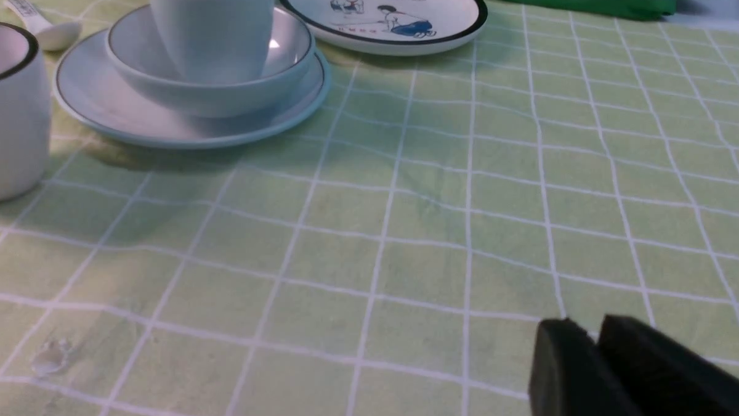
camera to pixel (546,293) distance pls
(in centimeters) About 29.4 centimeters from the camera.
Is pixel (694,64) further back in the scene than pixel (99,60)? Yes or no? yes
Camera-to-pixel (257,127) range (centimeters)? About 35.3 centimeters from the camera.
how far away is pixel (686,293) from the camera in this shot
(in centimeters) 30.3 centimeters from the camera.
depth of pixel (480,171)
(in centimeters) It's roughly 36.8 centimeters from the lens.
